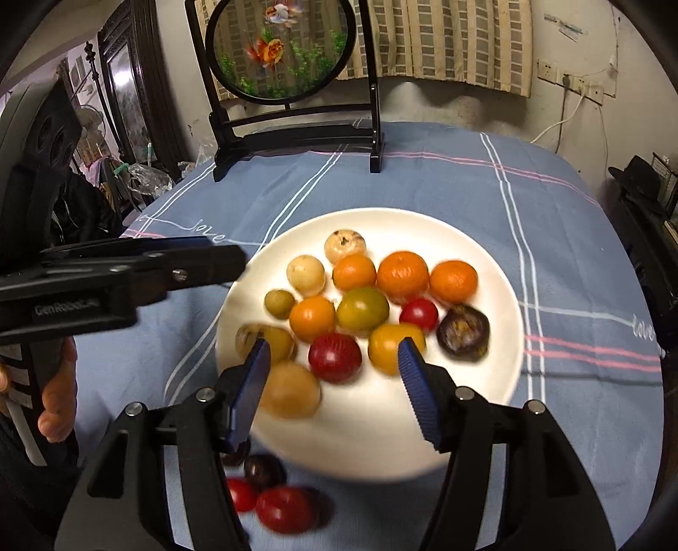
Teleop here, how wide is the dark fruit near (335, 356) so I can set the jaws? Measure in m. Use a full sentence.
A grasp on the dark fruit near (335, 356) requires a jaw opening of about 0.038 m.

Compute the depth of the red tomato near (420, 313) in camera coordinates. Measure in m. Use a full sentence.
The red tomato near (420, 313) has a depth from the camera of 0.193 m.

Give me the depth of the dark fruit near (335, 356). Measure in m. Use a full sentence.
Along the camera's viewing axis, the dark fruit near (335, 356) is 0.169 m out.

How far does the camera sit from the black stand near (234, 148)? Measure in m. Use a full sentence.
The camera sees the black stand near (234, 148) at a depth of 0.511 m.

